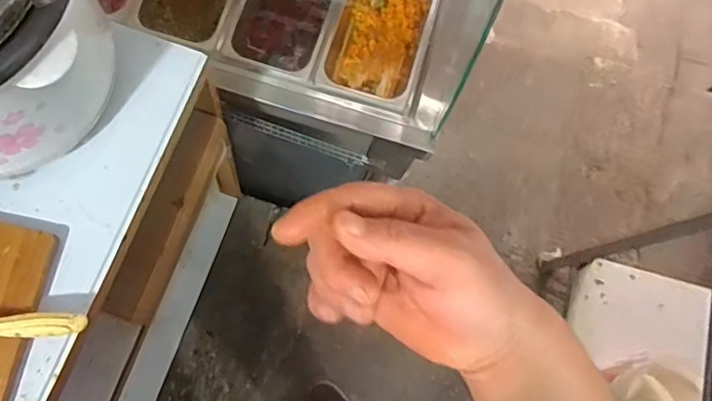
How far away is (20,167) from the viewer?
645 mm

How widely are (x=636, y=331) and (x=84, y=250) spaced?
1.192 m

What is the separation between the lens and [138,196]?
68.9 centimetres

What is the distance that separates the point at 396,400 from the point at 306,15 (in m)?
0.918

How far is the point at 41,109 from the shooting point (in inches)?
21.78

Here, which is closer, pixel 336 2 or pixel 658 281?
pixel 336 2

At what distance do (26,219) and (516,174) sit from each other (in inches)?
49.31

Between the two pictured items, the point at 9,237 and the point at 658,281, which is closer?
the point at 9,237

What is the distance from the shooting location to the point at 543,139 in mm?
1654

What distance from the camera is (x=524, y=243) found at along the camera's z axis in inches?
63.43

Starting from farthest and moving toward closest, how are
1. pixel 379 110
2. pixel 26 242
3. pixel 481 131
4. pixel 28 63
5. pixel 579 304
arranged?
pixel 481 131, pixel 579 304, pixel 379 110, pixel 26 242, pixel 28 63

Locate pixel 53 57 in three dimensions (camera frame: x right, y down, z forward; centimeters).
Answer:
(-27.8, -13.1, 50.3)

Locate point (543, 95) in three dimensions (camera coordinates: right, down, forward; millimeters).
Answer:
(509, -295, 1709)

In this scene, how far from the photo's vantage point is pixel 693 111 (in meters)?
1.768

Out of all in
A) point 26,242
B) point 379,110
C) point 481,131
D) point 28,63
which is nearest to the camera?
point 28,63

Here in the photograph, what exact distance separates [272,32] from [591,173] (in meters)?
1.010

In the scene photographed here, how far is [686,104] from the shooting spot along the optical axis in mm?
1776

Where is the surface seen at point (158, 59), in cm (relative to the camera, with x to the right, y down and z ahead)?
(-25.7, -18.3, 73.0)

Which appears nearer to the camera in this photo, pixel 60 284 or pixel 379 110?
pixel 60 284

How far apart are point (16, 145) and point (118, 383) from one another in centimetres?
49.4

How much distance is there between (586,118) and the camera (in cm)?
171.3

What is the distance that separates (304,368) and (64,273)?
2.951ft

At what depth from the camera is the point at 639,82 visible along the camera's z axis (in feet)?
5.851
